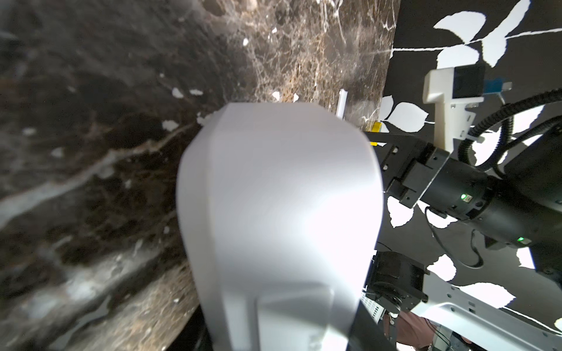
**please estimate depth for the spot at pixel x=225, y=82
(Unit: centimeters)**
Estimated at 10.2 cm.

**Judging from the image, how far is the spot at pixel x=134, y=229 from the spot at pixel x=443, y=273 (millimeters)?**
Estimated: 846 mm.

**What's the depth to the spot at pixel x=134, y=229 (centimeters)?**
8.0 cm, roughly.

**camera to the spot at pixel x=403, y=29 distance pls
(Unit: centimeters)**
52.0 cm from the camera.

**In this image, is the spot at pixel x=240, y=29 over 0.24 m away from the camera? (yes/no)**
no

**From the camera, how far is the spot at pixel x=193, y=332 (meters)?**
Roughly 0.059 m.

